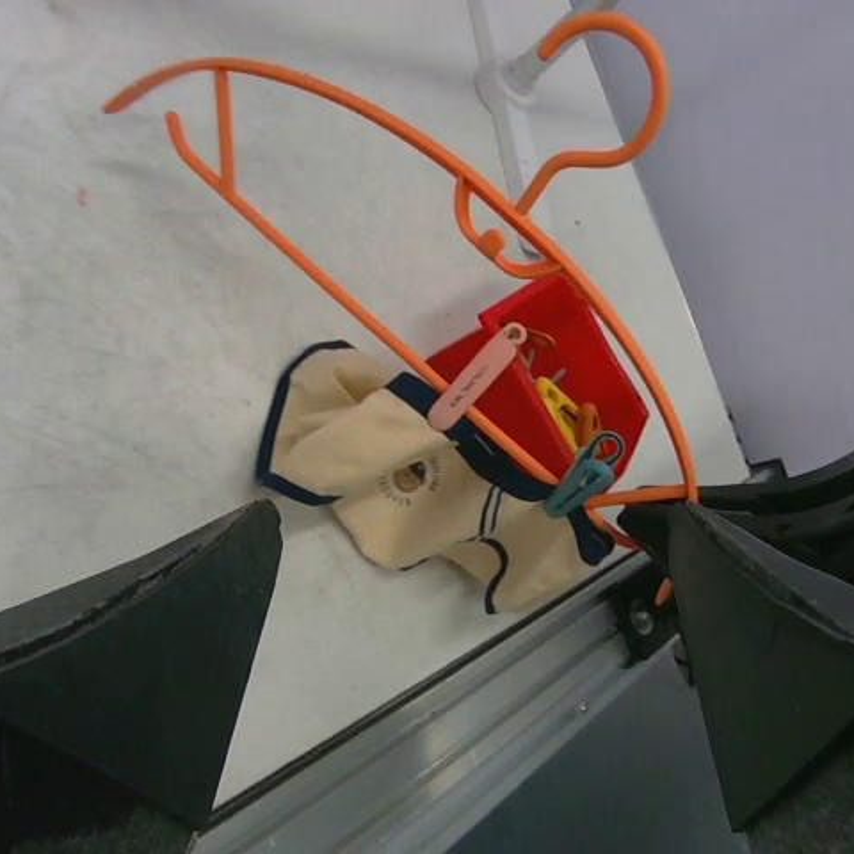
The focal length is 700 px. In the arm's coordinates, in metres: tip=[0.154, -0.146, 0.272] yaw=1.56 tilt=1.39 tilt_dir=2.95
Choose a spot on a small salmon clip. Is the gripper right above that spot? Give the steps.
Small salmon clip: pixel (490, 363)
Spot straight below the gripper: (99, 634)
Offset right in the picture ≈ 0.114 m
Offset up in the picture ≈ 0.134 m
Picture right, in the arm's axes = (cos(yaw), sin(yaw)) = (cos(1.56), sin(1.56)) = (0.011, 1.000)
Picture up, in the arm's axes = (-sin(yaw), cos(yaw)) = (-1.000, 0.011)
Move = offset right · picture right + offset up · picture up = 0.114 · (0.011, 1.000) + 0.134 · (-1.000, 0.011) = (-0.133, 0.115) m
New position = tip + move = (0.154, -0.146) + (-0.133, 0.115) = (0.021, -0.031) m
Length of the move = √((-0.133)² + 0.115²) = 0.176 m
Lined up (within 0.02 m)? 0.176 ≥ 0.02, so no
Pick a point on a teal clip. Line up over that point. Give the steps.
Teal clip: pixel (593, 472)
Spot straight below the gripper: (99, 634)
Offset right in the picture ≈ 0.162 m
Offset up in the picture ≈ 0.083 m
Picture right, in the arm's axes = (cos(yaw), sin(yaw)) = (cos(1.56), sin(1.56)) = (0.011, 1.000)
Picture up, in the arm's axes = (-sin(yaw), cos(yaw)) = (-1.000, 0.011)
Move = offset right · picture right + offset up · picture up = 0.162 · (0.011, 1.000) + 0.083 · (-1.000, 0.011) = (-0.081, 0.163) m
New position = tip + move = (0.154, -0.146) + (-0.081, 0.163) = (0.073, 0.017) m
Length of the move = √((-0.081)² + 0.163²) = 0.182 m
Lined up before the move (within 0.02 m)? 0.182 ≥ 0.02, so no
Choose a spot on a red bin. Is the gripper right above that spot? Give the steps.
Red bin: pixel (548, 306)
Spot straight below the gripper: (99, 634)
Offset right in the picture ≈ 0.245 m
Offset up in the picture ≈ 0.273 m
Picture right, in the arm's axes = (cos(yaw), sin(yaw)) = (cos(1.56), sin(1.56)) = (0.011, 1.000)
Picture up, in the arm's axes = (-sin(yaw), cos(yaw)) = (-1.000, 0.011)
Move = offset right · picture right + offset up · picture up = 0.245 · (0.011, 1.000) + 0.273 · (-1.000, 0.011) = (-0.270, 0.248) m
New position = tip + move = (0.154, -0.146) + (-0.270, 0.248) = (-0.116, 0.102) m
Length of the move = √((-0.270)² + 0.248²) = 0.367 m
Lined up (within 0.02 m)? 0.367 ≥ 0.02, so no
